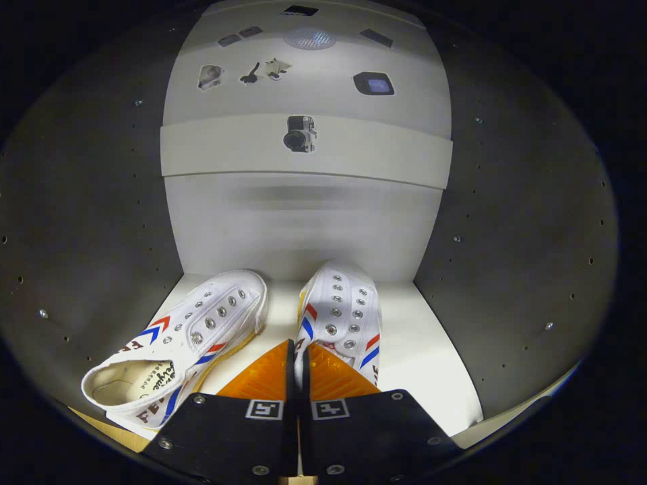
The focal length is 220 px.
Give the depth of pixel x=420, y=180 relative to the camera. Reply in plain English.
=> Pixel x=420, y=180 appears at a camera distance of 21.9 cm.
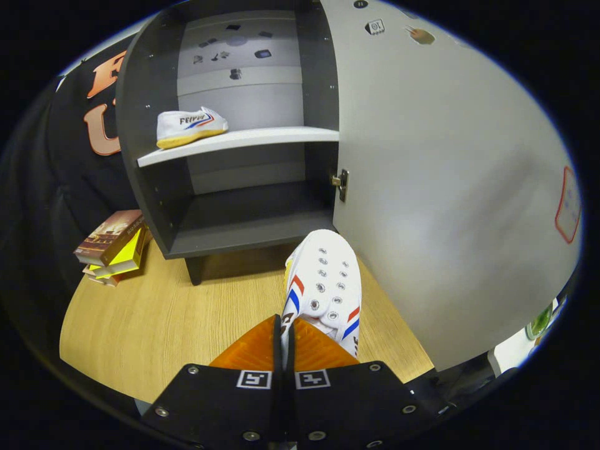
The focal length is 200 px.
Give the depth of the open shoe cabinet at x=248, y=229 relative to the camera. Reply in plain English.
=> The open shoe cabinet at x=248, y=229 appears at a camera distance of 37.3 cm.
